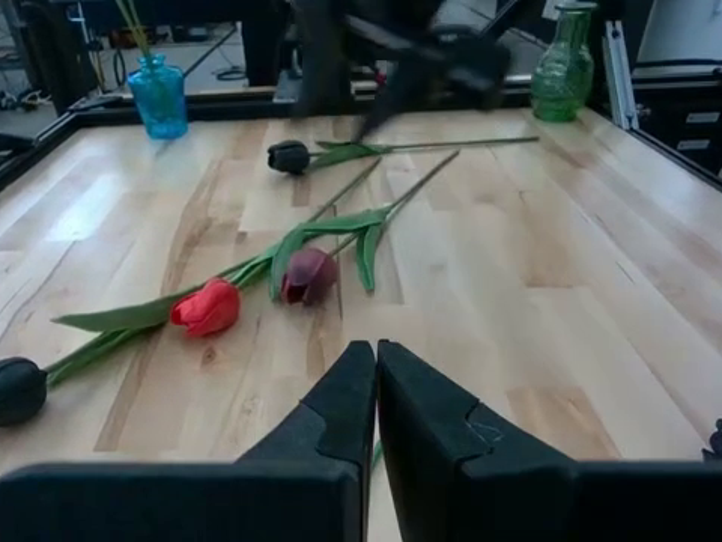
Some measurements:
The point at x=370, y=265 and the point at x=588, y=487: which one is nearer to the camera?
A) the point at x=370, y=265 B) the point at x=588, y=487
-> B
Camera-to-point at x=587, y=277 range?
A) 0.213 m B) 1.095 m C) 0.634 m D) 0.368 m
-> D
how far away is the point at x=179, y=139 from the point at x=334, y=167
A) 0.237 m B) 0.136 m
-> A
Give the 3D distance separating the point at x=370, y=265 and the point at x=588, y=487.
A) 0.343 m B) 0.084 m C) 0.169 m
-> A
